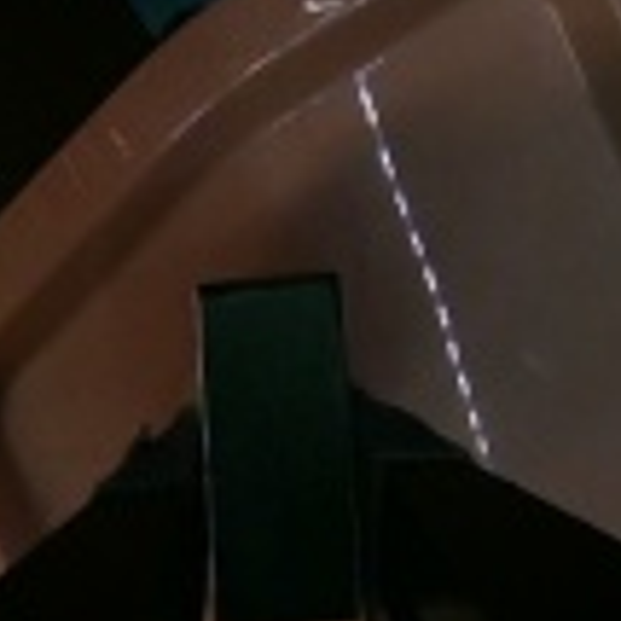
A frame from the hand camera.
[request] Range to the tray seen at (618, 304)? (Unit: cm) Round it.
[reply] about 18 centimetres
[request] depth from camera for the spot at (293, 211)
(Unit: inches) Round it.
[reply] about 7 inches
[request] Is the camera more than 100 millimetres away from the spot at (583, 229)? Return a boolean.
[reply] true
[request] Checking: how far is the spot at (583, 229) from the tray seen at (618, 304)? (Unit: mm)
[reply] about 13 millimetres
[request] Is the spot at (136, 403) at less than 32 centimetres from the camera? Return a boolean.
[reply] true
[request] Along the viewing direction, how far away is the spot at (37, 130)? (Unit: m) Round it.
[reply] about 0.17 metres
